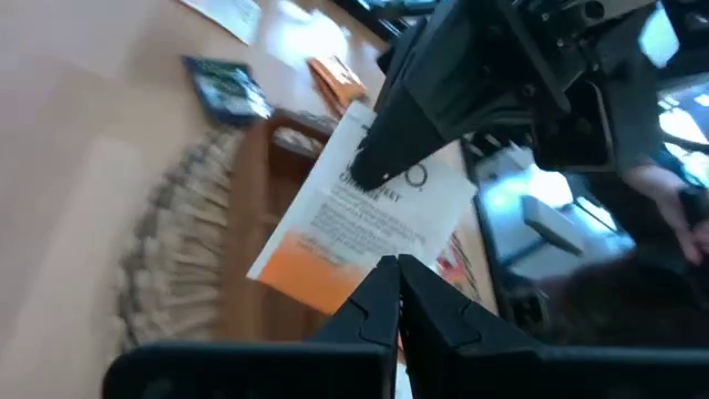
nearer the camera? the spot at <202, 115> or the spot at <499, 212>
the spot at <202, 115>
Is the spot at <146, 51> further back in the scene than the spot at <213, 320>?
yes
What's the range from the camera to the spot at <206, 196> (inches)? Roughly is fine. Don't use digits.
ten inches
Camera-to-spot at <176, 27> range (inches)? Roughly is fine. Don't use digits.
twelve inches
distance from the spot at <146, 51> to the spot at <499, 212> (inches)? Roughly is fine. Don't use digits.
twenty inches
